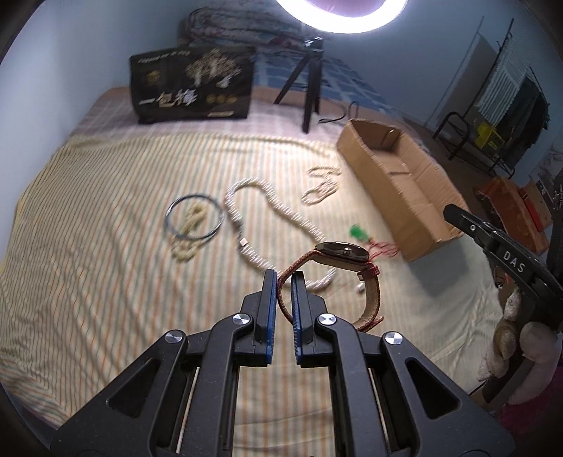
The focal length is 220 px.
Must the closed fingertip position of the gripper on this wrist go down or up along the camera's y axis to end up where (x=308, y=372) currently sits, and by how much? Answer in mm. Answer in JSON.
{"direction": "down", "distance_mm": 112}

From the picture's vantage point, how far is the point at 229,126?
0.369m

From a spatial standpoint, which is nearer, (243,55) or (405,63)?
(243,55)

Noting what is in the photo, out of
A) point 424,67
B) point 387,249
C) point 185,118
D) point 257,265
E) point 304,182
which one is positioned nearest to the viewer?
point 257,265

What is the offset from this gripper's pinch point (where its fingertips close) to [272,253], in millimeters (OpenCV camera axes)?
(-11, 0, 110)

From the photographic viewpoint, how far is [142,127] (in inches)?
12.76

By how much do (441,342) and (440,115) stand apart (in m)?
2.378

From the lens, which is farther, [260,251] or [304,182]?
[304,182]

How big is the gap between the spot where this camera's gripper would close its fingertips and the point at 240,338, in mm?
64

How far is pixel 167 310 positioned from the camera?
0.181 metres

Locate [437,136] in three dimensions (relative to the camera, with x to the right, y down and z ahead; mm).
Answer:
(1533, -844, 1622)

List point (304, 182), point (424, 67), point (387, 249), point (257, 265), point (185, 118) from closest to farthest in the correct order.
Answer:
point (257, 265)
point (387, 249)
point (304, 182)
point (185, 118)
point (424, 67)

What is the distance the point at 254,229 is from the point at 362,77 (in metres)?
1.813

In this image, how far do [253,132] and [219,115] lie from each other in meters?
0.082

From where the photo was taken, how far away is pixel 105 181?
0.237 m

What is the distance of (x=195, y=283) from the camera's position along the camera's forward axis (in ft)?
0.667

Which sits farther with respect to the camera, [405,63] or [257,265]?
[405,63]

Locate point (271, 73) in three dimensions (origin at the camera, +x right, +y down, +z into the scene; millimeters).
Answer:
(-39, -543, 657)

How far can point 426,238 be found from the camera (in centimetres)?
23.0

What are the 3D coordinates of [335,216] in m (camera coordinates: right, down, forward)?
(0.073, -0.008, 0.291)

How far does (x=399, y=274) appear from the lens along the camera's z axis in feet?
0.848

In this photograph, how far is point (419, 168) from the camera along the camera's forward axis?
0.376m

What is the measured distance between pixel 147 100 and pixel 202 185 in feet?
0.751

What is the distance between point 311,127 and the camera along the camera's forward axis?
42.8cm

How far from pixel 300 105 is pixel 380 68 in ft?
4.932

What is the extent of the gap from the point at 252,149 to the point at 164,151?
14.5 centimetres

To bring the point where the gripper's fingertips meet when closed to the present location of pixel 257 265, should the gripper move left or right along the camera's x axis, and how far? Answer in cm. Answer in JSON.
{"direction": "left", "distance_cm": 2.6}
